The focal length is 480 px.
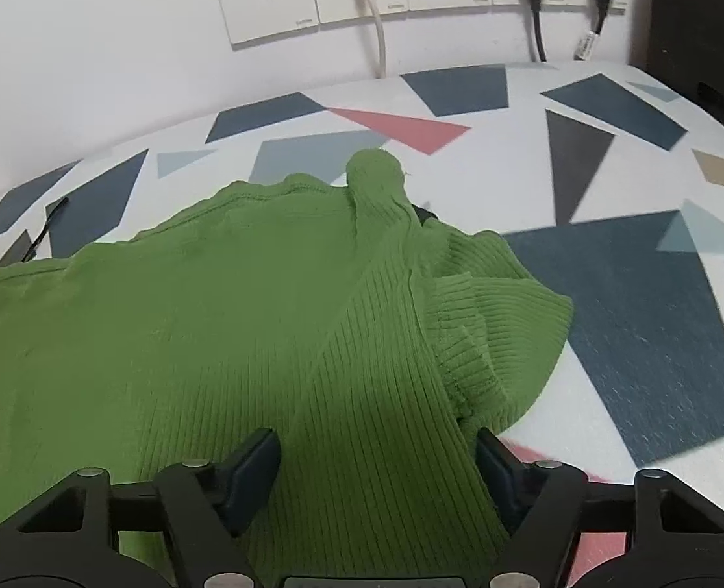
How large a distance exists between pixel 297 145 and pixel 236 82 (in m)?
0.147

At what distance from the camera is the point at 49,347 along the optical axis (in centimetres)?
19.1

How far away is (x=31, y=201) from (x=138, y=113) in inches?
5.49

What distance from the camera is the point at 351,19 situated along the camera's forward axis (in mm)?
405

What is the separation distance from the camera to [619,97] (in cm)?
36.4

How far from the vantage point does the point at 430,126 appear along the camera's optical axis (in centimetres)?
34.5

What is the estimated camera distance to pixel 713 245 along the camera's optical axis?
0.712 ft

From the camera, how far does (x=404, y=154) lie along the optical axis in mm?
317

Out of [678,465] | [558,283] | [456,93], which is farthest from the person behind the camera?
[456,93]

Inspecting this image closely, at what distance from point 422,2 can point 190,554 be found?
472 mm

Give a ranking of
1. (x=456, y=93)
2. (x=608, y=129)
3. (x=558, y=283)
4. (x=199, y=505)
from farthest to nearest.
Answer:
(x=456, y=93), (x=608, y=129), (x=558, y=283), (x=199, y=505)

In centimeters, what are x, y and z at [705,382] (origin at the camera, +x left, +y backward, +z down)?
(-14.2, -16.1, 3.4)

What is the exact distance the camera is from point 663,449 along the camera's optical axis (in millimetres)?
145

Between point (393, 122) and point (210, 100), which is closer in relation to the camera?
point (393, 122)

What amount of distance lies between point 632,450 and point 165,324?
18.5cm

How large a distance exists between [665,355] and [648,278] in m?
0.048

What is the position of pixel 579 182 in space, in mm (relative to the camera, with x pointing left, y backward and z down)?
(-133, -271, -70)

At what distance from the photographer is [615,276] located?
211mm

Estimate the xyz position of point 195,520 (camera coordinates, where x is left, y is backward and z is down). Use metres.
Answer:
(0.028, -0.070, 0.037)

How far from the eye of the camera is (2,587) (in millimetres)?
42

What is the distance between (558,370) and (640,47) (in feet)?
1.586
